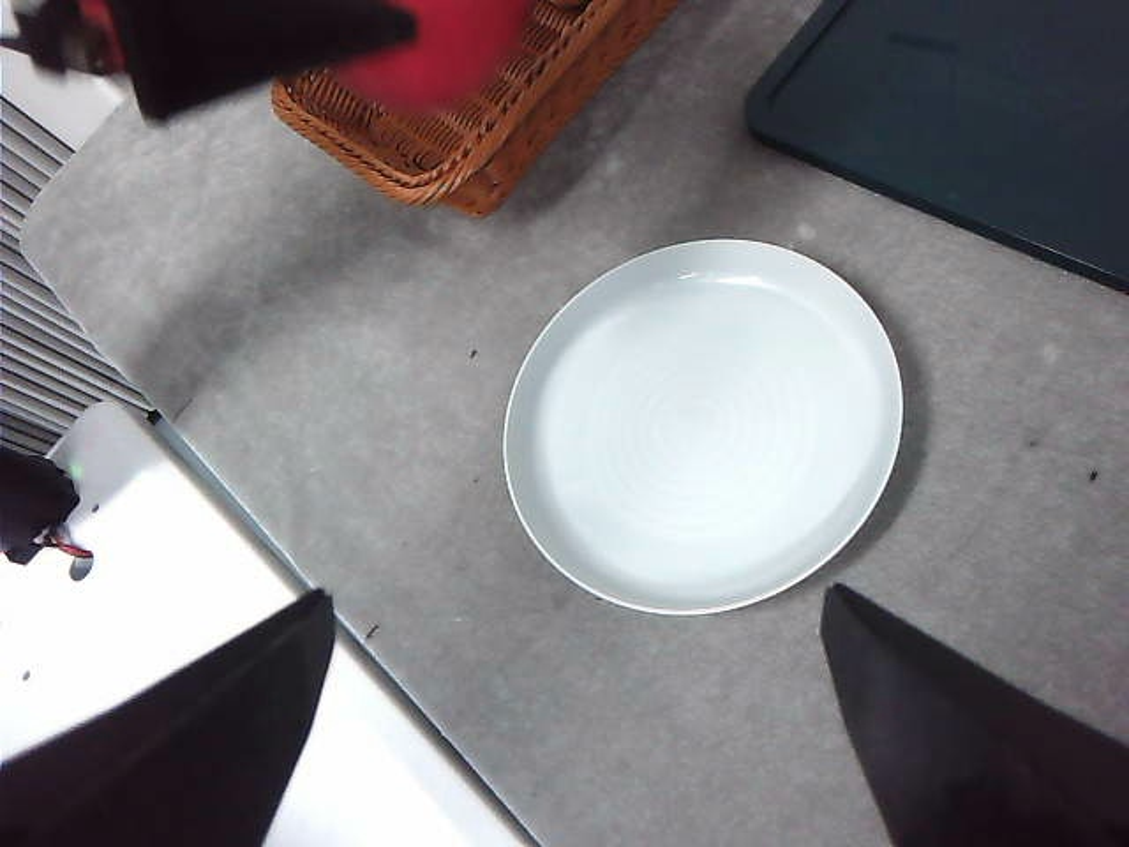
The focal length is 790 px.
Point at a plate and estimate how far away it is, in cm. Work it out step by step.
Location: (706, 424)
Edge pixels: (560, 570), (846, 285)
Apparent span = sqrt((846 - 560)**2 + (570 - 285)**2) = 404 px
Actual span ~ 18.4 cm
Distance from the camera = focal length * actual span / apparent span = 790 * 18.4 / 404 = 36.0 cm
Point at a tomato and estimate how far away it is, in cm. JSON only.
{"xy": [441, 43], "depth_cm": 26.4}
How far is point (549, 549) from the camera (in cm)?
36.7
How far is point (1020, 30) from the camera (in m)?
0.391
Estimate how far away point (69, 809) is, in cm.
6.9
